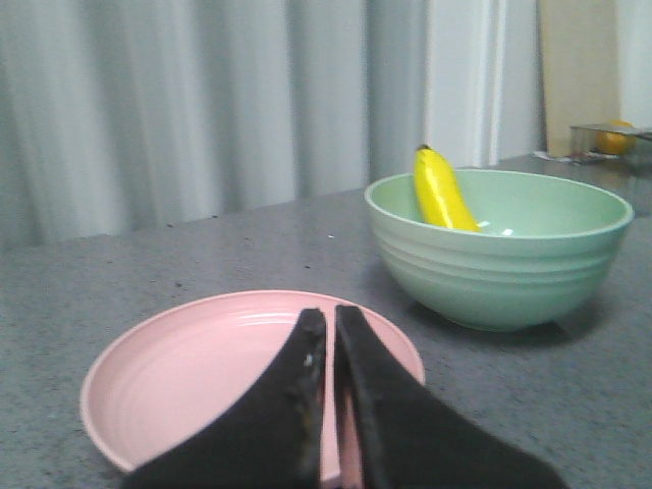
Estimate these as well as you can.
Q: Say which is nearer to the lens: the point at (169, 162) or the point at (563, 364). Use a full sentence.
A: In this photo, of the point at (169, 162) and the point at (563, 364), the one closer to the camera is the point at (563, 364).
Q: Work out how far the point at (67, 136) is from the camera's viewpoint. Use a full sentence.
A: The point at (67, 136) is at a depth of 0.605 m.
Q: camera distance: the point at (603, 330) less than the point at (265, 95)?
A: Yes.
